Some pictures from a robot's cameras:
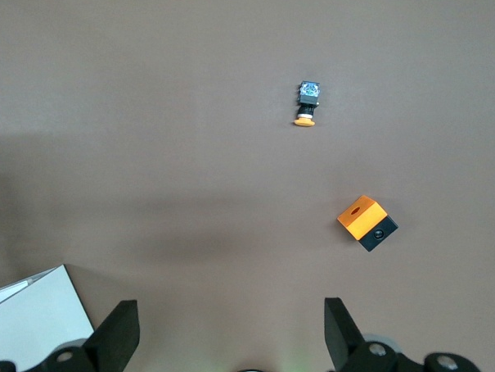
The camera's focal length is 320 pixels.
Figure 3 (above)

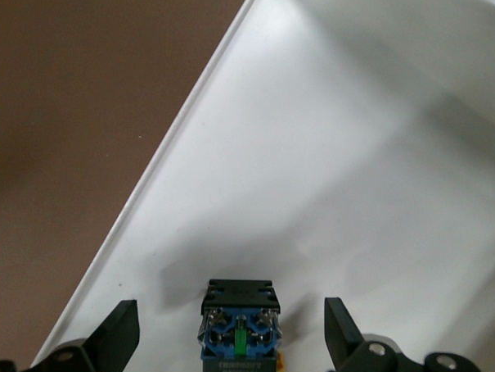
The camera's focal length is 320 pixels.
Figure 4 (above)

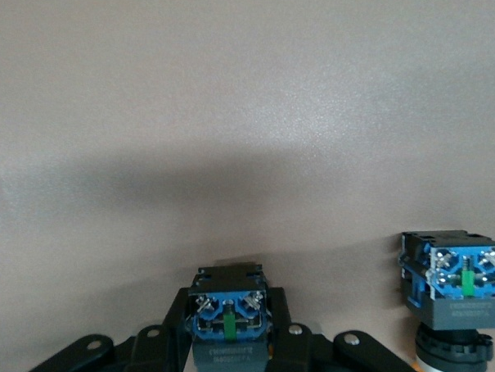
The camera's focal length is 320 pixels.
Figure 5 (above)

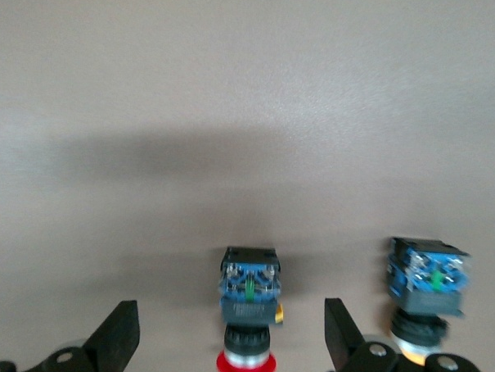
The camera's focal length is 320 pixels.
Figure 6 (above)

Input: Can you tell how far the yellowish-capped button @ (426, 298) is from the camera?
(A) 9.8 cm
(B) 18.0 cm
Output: B
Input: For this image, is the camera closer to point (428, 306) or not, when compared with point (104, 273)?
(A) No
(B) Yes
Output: B
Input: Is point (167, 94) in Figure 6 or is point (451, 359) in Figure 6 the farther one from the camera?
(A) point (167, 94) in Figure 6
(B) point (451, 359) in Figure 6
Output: A
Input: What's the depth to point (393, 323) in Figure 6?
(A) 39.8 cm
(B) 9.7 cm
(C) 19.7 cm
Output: C
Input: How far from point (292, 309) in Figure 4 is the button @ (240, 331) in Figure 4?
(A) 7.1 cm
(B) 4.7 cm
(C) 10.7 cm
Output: B
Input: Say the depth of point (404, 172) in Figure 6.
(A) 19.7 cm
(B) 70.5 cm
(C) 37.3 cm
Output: A
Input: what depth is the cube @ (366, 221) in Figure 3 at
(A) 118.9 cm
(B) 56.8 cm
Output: B
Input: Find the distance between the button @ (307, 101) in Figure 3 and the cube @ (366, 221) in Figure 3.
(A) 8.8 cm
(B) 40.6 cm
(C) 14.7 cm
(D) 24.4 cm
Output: D
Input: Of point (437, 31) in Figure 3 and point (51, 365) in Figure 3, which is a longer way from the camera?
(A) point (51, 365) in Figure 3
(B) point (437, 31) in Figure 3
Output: B
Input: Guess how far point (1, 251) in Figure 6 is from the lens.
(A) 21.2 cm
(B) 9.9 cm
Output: A
